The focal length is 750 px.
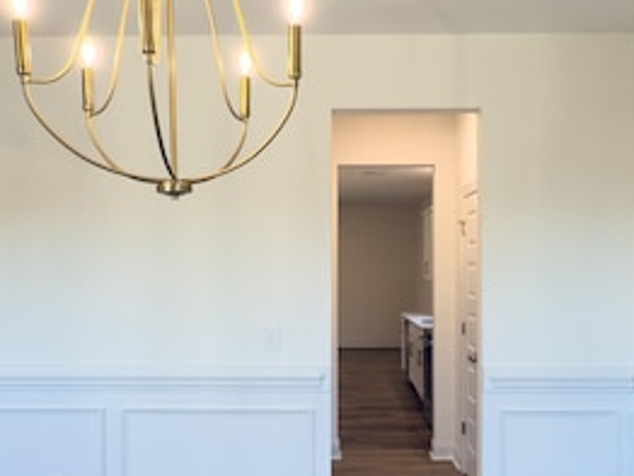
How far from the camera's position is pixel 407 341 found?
8800mm

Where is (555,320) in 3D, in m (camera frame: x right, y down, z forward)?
(1.11, 0.40, 3.57)

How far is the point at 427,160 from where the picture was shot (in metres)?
5.37

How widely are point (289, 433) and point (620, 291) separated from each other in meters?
1.70

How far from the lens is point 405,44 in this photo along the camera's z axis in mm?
3612

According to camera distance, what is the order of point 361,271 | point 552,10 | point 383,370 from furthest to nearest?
point 361,271 → point 383,370 → point 552,10

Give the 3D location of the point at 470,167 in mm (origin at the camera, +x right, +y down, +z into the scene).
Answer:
(978, -439, 4907)

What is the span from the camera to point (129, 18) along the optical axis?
126 inches

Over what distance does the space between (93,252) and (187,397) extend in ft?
2.72

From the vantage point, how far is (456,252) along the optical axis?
17.5ft

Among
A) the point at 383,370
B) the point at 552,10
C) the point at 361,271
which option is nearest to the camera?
the point at 552,10

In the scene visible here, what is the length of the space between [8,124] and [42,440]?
60.3 inches

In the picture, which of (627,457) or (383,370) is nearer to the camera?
(627,457)

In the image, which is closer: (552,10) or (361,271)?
(552,10)

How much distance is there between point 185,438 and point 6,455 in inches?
34.3

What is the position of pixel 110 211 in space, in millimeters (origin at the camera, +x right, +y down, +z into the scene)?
(-993, -120, 3523)

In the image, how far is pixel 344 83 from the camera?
3.59 metres

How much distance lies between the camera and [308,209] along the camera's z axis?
11.6ft

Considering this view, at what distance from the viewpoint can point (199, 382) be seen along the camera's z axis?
3508mm

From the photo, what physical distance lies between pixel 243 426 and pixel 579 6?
239 centimetres

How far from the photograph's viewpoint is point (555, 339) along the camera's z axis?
3562 millimetres

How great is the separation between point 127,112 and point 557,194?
2073 mm

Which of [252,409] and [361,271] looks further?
[361,271]
